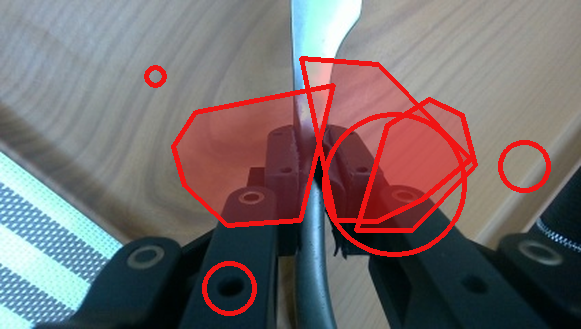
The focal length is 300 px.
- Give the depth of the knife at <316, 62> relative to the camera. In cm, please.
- About 9.4 centimeters
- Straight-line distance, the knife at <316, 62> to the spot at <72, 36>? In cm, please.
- About 8.7 centimeters
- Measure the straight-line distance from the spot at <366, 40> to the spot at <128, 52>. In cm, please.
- About 9.9 centimeters
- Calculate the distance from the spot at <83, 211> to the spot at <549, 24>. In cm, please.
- About 24.3 centimeters
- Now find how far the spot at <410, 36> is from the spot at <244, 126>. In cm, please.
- About 9.0 centimeters
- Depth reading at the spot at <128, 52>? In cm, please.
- About 11.0 centimeters
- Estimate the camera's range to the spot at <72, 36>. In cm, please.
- About 10.5 centimeters
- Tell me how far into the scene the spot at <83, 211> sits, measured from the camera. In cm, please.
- About 10.9 centimeters
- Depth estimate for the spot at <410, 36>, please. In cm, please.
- About 14.0 centimeters
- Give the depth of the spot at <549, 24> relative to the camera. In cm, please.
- About 16.1 centimeters
